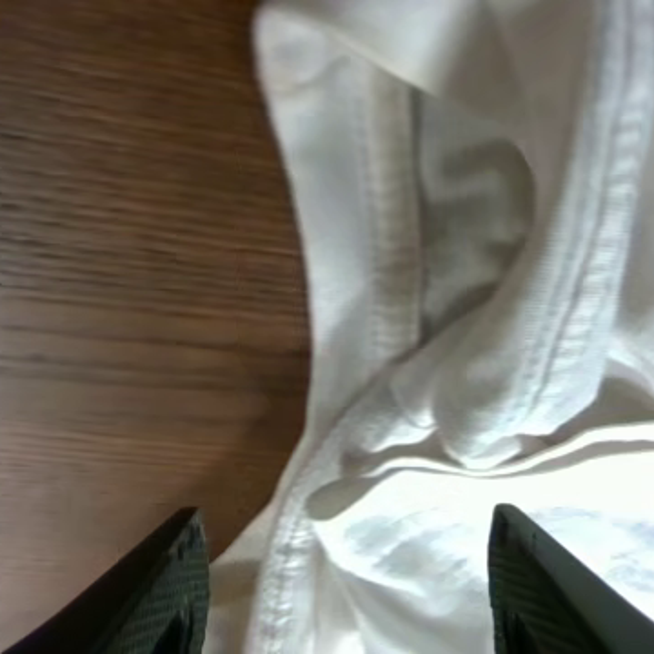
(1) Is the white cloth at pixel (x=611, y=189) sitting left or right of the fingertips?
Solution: Right.
